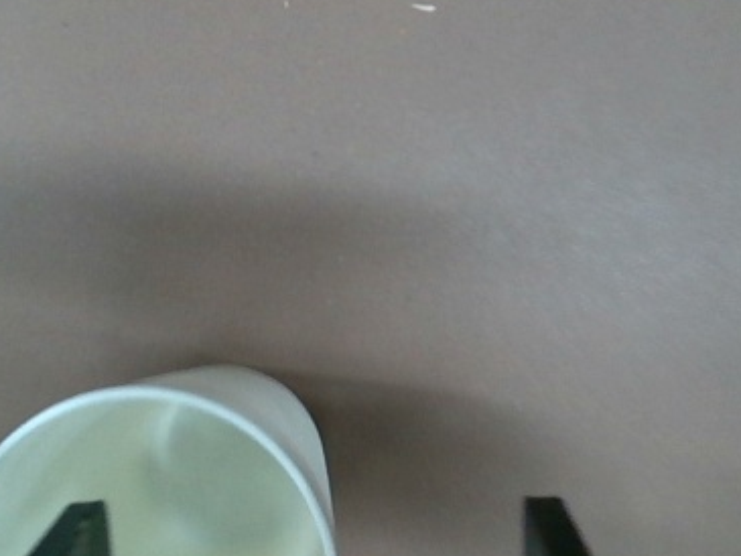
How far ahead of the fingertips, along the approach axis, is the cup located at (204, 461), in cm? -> 6.2
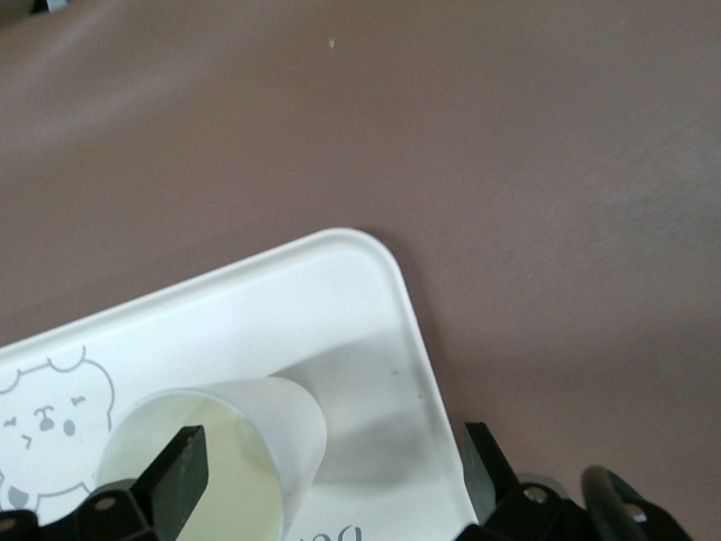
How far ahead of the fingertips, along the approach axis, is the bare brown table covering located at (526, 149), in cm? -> 6.6
